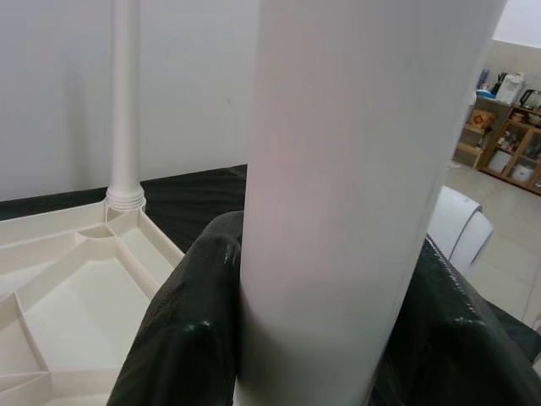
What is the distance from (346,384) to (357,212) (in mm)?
33

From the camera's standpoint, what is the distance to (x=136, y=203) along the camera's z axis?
45.6cm

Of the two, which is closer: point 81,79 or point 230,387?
point 230,387

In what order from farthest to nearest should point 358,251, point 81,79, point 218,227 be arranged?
point 81,79, point 218,227, point 358,251

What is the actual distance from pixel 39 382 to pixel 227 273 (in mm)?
288

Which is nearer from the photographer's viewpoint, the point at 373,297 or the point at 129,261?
the point at 373,297

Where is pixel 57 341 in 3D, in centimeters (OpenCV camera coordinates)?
(-18.5, 11.9, 29.1)

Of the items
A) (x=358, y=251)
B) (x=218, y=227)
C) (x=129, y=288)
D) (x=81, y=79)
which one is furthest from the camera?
(x=81, y=79)

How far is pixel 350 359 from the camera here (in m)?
0.06

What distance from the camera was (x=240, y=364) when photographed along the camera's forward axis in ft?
0.22

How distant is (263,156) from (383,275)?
28 millimetres

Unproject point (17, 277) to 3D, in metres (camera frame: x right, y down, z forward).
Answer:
(-0.251, 0.074, 0.334)

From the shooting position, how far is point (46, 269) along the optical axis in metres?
0.34

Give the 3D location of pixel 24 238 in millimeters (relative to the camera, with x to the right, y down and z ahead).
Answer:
(-273, 40, 374)

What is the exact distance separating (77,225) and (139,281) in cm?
11.5

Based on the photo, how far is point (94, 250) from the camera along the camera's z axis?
389 millimetres

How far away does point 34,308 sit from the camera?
1.037 ft

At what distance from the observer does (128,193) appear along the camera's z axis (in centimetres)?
44.8

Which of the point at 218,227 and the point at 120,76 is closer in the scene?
the point at 218,227

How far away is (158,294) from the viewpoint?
0.199ft

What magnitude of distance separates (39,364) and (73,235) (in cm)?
15.2

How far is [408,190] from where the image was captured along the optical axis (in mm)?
53

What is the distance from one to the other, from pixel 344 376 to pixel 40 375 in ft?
0.97
